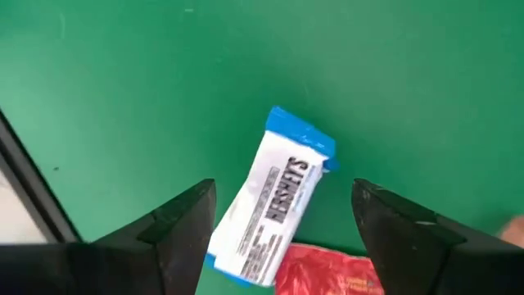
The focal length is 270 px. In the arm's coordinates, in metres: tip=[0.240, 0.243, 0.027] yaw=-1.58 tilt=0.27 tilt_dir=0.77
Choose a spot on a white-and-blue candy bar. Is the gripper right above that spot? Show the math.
White-and-blue candy bar: at (274, 201)
Going straight down, the gripper lands at: (289, 181)
Offset right in the picture ≈ -0.007 m
Offset up in the picture ≈ -0.011 m
Picture right, in the arm's axes = (cos(yaw), sin(yaw)) = (cos(-1.58), sin(-1.58)) = (-0.009, -1.000)
Picture up, in the arm's axes = (-sin(yaw), cos(yaw)) = (1.000, -0.009)
Move = offset right × picture right + offset up × picture up = -0.007 × (-0.009, -1.000) + (-0.011) × (1.000, -0.009) = (-0.011, 0.007) m
New position = tip + move = (0.240, 0.243) + (-0.011, 0.007) = (0.229, 0.250) m
Length of the move = √((-0.011)² + 0.007²) = 0.013 m
Lined up (within 0.02 m)? 0.013 < 0.02, so yes
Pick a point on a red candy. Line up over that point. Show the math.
Red candy: at (336, 274)
Going straight down, the gripper lands at: (289, 181)
Offset right in the picture ≈ 0.024 m
Offset up in the picture ≈ -0.054 m
Picture right, in the arm's axes = (cos(yaw), sin(yaw)) = (cos(-1.58), sin(-1.58)) = (-0.009, -1.000)
Picture up, in the arm's axes = (-sin(yaw), cos(yaw)) = (1.000, -0.009)
Move = offset right × picture right + offset up × picture up = 0.024 × (-0.009, -1.000) + (-0.054) × (1.000, -0.009) = (-0.054, -0.024) m
New position = tip + move = (0.240, 0.243) + (-0.054, -0.024) = (0.186, 0.219) m
Length of the move = √((-0.054)² + (-0.024)²) = 0.059 m
Lined up before moving (within 0.02 m)? 0.059 ≥ 0.02, so no
